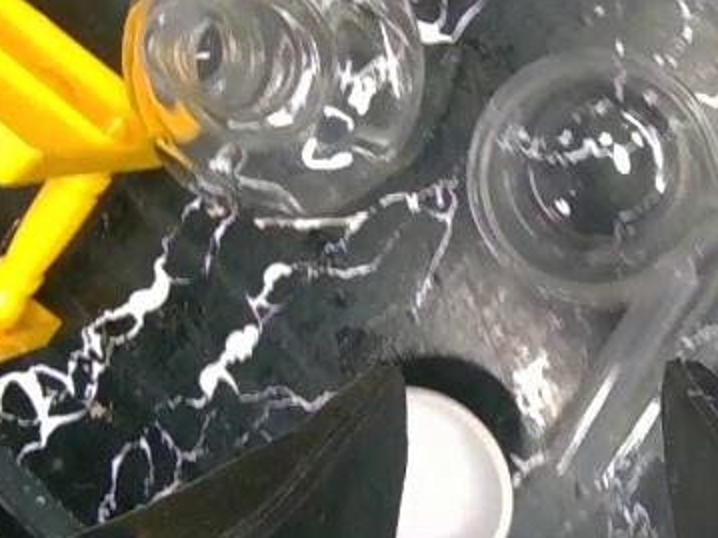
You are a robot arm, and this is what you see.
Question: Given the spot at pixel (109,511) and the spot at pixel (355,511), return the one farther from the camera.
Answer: The spot at pixel (109,511) is the more distant one.

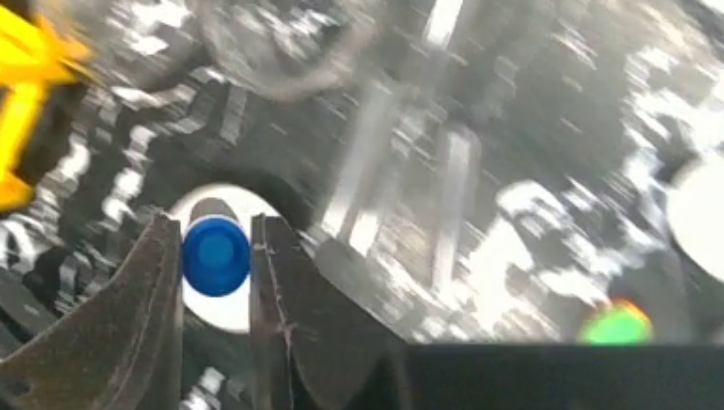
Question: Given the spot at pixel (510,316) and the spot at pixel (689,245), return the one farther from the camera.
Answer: The spot at pixel (510,316) is the more distant one.

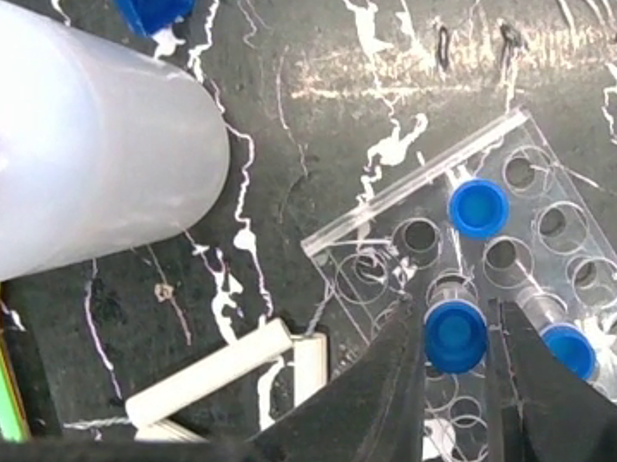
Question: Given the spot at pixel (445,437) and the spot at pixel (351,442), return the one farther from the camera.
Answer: The spot at pixel (445,437) is the more distant one.

